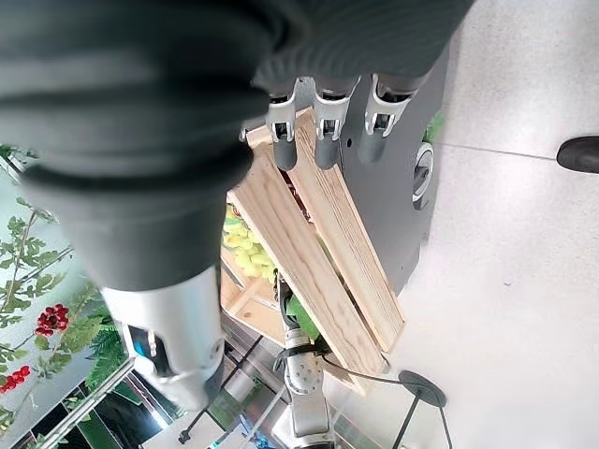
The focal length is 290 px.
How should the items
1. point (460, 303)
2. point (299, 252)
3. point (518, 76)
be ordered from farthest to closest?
point (460, 303) > point (518, 76) > point (299, 252)

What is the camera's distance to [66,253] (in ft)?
3.286

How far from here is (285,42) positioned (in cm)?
6.3

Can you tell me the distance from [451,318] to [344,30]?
46.71 inches

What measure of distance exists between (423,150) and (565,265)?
44.8 cm

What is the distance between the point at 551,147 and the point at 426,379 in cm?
119.5

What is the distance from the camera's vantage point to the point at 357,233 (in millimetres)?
358

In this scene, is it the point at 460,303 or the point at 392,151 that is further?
the point at 460,303

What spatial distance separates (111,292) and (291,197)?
0.229 m

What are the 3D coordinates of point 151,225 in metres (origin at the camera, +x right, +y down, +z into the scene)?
(-0.026, -0.003, 0.057)

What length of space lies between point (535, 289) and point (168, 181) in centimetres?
101.1

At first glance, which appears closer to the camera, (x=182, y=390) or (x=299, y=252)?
(x=182, y=390)

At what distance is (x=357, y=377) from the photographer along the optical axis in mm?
379

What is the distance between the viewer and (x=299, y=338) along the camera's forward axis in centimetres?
48.6

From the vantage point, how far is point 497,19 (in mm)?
510

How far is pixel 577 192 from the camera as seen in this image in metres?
0.588

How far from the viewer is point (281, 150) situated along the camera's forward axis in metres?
0.173

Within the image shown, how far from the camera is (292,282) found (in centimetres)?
29.6

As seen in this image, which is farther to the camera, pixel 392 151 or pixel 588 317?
pixel 588 317

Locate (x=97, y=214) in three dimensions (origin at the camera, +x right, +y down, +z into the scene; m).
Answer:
(-0.034, -0.004, 0.054)

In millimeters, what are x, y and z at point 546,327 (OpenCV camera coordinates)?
(743, 253, 836)

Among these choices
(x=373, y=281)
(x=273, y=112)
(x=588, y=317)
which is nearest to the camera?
(x=273, y=112)

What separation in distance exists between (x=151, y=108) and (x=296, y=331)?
47.9cm
